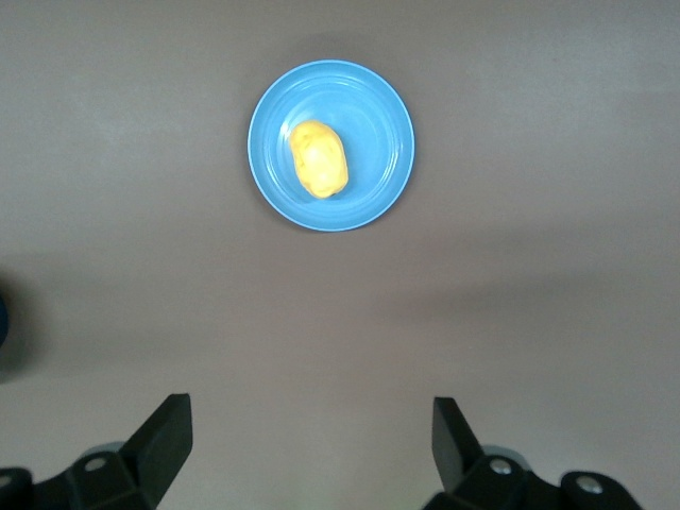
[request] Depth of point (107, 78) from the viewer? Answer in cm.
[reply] 49.0 cm from the camera.
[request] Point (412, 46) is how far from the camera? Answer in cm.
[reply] 49.1 cm from the camera.
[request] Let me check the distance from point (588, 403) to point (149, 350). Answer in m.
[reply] About 0.626 m.
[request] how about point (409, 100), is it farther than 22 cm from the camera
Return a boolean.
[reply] True
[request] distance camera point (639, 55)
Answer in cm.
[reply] Somewhere near 49.9 cm.
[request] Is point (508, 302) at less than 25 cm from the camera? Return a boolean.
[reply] False
